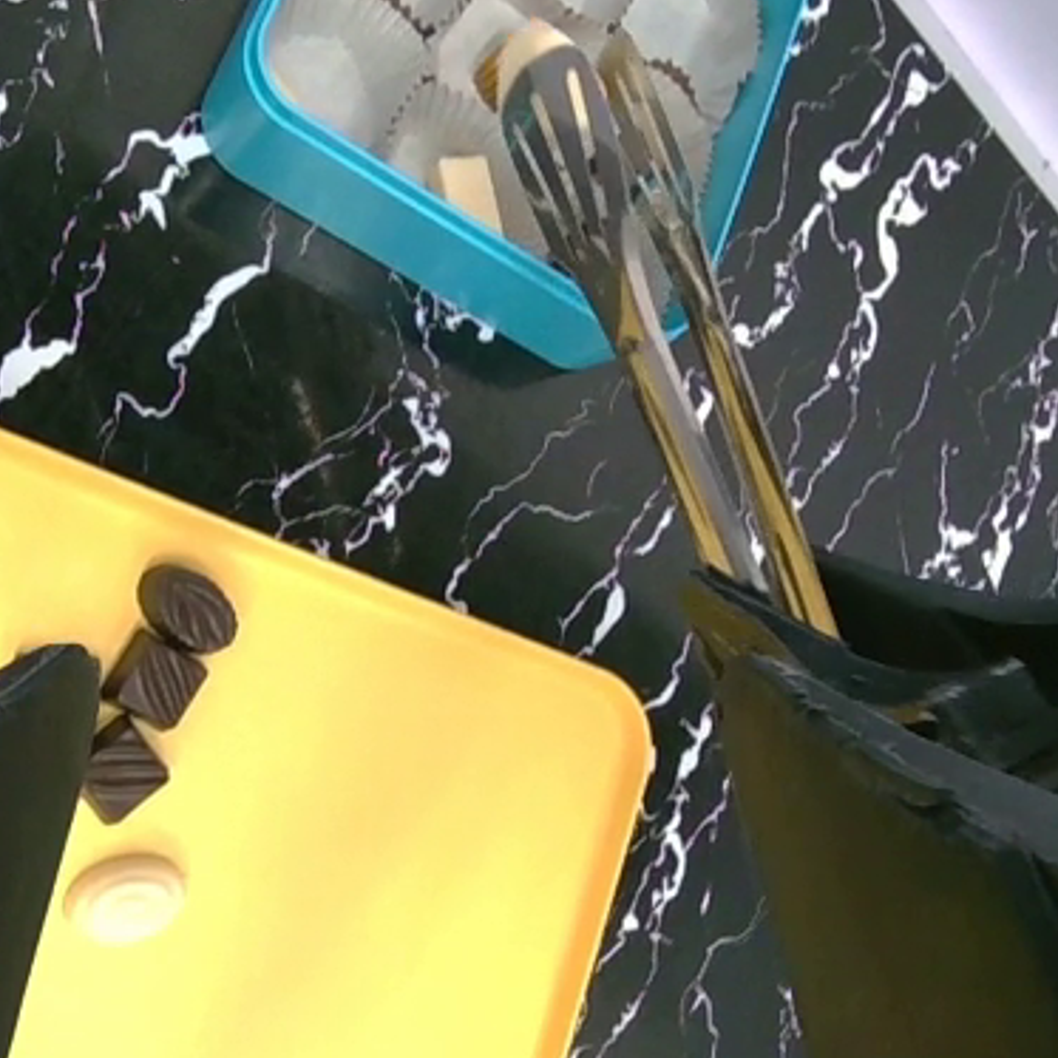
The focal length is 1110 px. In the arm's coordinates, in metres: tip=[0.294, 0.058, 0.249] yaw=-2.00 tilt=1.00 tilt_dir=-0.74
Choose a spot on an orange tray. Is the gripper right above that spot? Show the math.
Orange tray: at (390, 829)
Going straight down, the gripper lands at: (100, 638)
Error right in the picture ≈ 0.106 m
Error up in the picture ≈ -0.070 m
Picture right, in the arm's axes = (cos(yaw), sin(yaw)) = (cos(-2.00), sin(-2.00)) = (-0.416, -0.909)
Picture up, in the arm's axes = (-sin(yaw), cos(yaw)) = (0.909, -0.416)
Move = error right * picture right + error up * picture up = 0.106 * (-0.416, -0.909) + (-0.070) * (0.909, -0.416) = (-0.108, -0.067) m
New position = tip + move = (0.294, 0.058) + (-0.108, -0.067) = (0.186, -0.009) m
Distance to move = sqrt((-0.108)^2 + (-0.067)^2) = 0.127 m
Lined up (within 0.02 m)? 0.127 >= 0.02, so no
